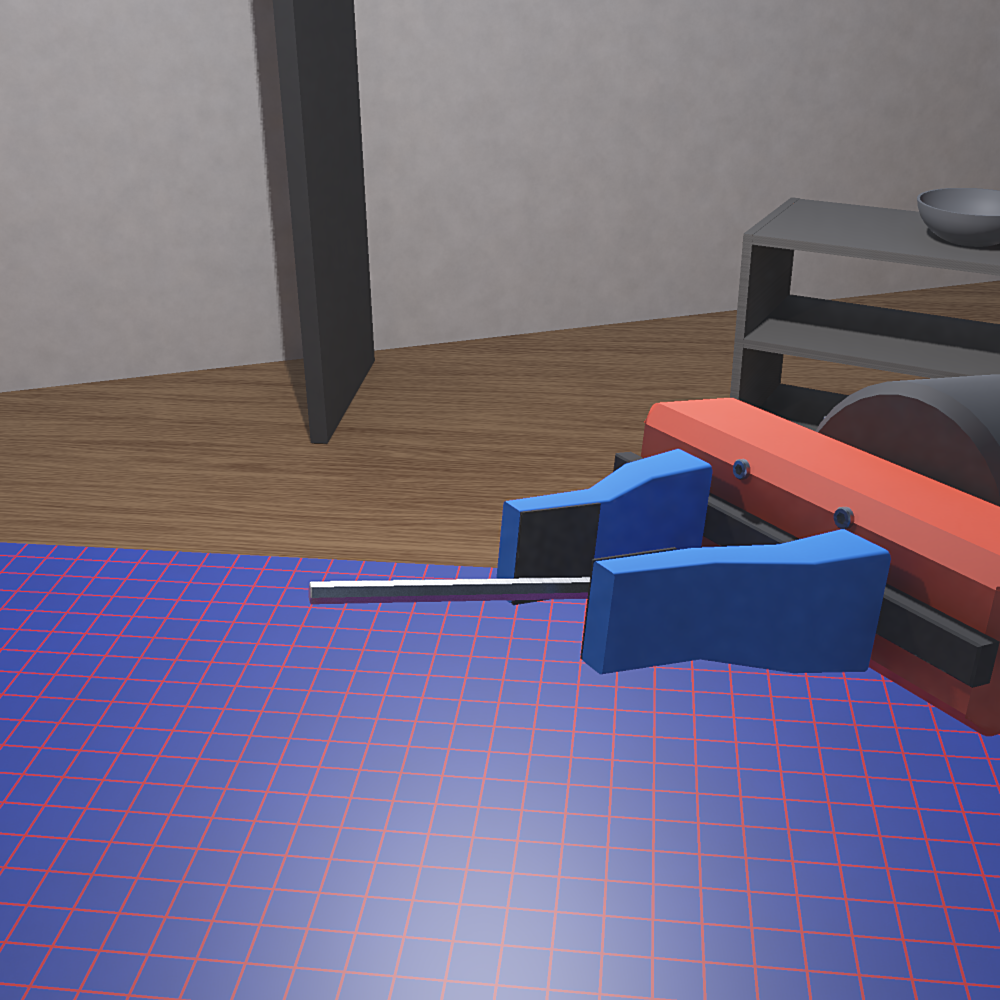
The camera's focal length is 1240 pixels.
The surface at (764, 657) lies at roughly 0.25 meters from the camera.
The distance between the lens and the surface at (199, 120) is 2.80 meters.
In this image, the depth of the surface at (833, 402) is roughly 1.76 meters.
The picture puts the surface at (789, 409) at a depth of 1.74 meters.
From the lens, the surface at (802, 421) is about 1.70 meters away.
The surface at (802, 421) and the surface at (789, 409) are 0.04 meters apart.
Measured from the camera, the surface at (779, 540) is 0.28 meters away.
